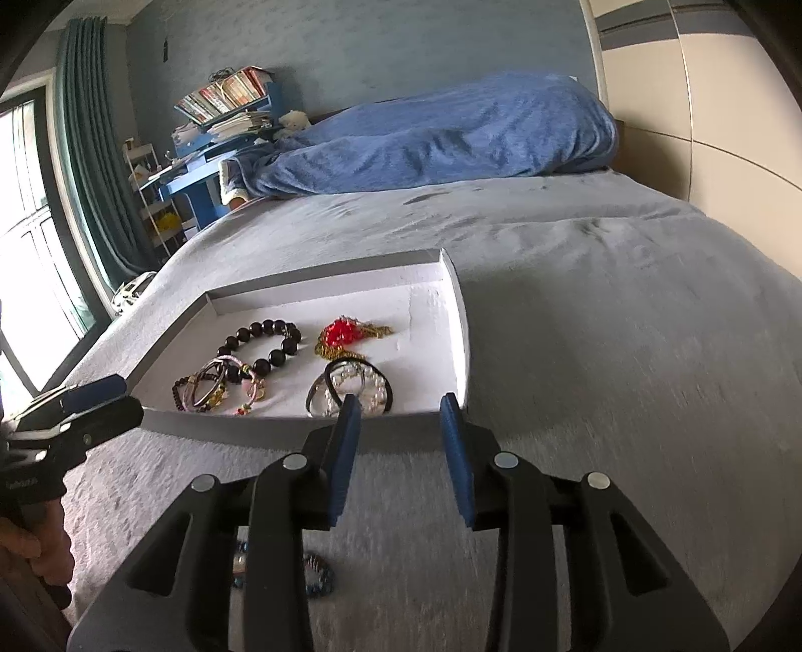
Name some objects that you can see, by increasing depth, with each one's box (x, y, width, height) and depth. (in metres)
- black beaded bracelet: [217, 319, 85, 65], 0.230 m
- white shallow box: [127, 250, 343, 200], 0.289 m
- blue blanket: [224, 72, 394, 125], 0.737 m
- blue desk: [159, 134, 97, 95], 1.300 m

